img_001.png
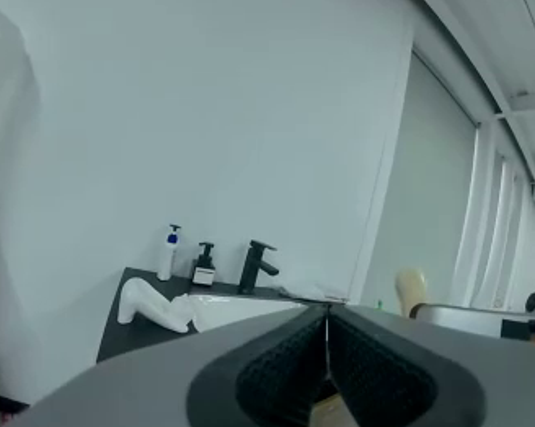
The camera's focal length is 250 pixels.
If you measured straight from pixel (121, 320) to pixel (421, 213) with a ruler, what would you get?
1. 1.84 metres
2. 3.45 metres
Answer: 1
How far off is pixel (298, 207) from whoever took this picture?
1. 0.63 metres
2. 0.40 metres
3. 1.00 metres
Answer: 3
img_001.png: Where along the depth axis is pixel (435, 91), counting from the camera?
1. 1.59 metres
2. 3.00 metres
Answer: 1
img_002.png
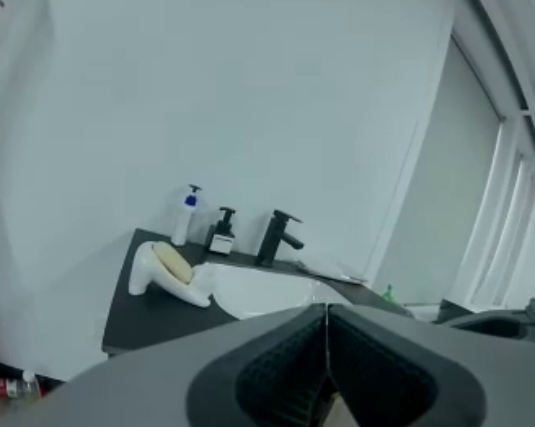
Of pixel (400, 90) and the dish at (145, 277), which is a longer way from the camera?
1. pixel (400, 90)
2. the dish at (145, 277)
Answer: 1
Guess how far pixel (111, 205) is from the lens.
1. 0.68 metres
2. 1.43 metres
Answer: 1
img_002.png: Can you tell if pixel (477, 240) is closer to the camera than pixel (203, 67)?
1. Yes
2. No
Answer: 2
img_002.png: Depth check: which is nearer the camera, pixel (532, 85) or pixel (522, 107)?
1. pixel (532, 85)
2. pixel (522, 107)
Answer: 1
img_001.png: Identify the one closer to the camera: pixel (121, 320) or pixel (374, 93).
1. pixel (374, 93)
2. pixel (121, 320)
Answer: 2
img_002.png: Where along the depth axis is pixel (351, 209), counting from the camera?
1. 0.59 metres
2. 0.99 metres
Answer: 2
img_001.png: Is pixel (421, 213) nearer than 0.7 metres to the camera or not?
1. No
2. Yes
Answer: 1
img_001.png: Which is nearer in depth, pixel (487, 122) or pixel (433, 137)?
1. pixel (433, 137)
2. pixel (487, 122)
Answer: 1
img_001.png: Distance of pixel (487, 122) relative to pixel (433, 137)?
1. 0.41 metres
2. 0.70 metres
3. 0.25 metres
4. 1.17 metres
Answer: 4
